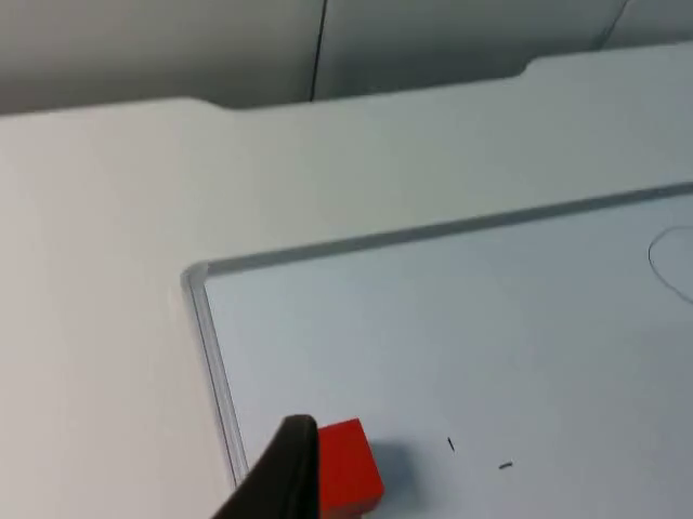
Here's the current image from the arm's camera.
- Compute the norm of the vector from the spot at pixel [612, 447] to the spot at pixel [575, 468]. Report lengths in millimeters. Answer in JSON.
- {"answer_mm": 38}
- Is the distance from the camera to the spot at pixel [607, 122] smaller than the distance from the camera to the spot at pixel [612, 447]? Answer in JSON.
- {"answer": false}
- Which one is farther, camera-wise: the spot at pixel [230, 430] or the spot at pixel [276, 212]? Answer in JSON.
- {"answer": "spot at pixel [276, 212]"}
